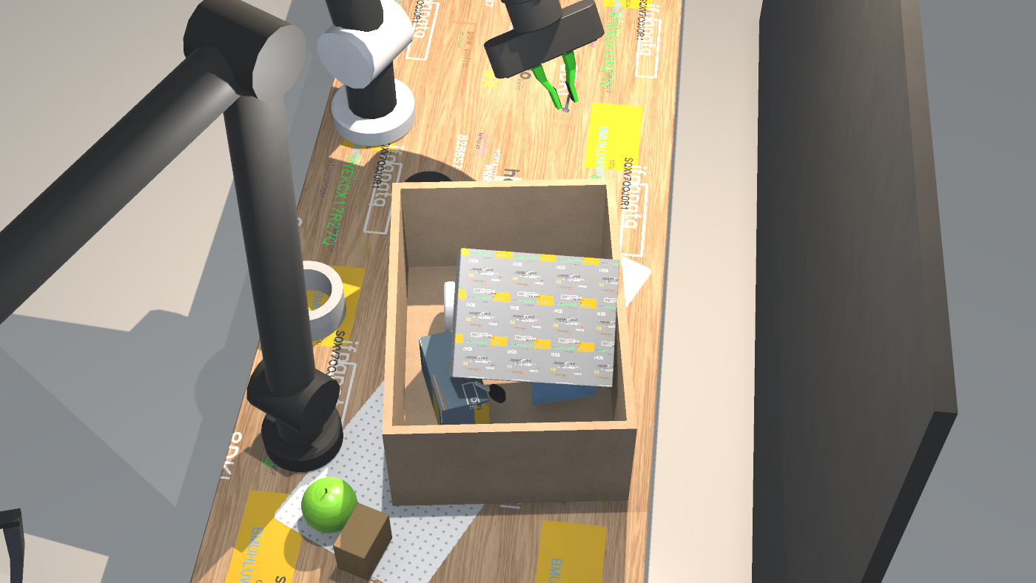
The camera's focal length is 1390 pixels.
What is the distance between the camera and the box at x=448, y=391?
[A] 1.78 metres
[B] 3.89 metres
A
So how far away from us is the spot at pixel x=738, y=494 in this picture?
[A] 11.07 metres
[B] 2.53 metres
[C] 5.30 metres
B
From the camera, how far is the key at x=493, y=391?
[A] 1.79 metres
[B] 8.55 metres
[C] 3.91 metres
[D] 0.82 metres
A
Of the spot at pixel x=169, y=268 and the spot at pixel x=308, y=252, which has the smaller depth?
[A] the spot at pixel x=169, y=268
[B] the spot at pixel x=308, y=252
B
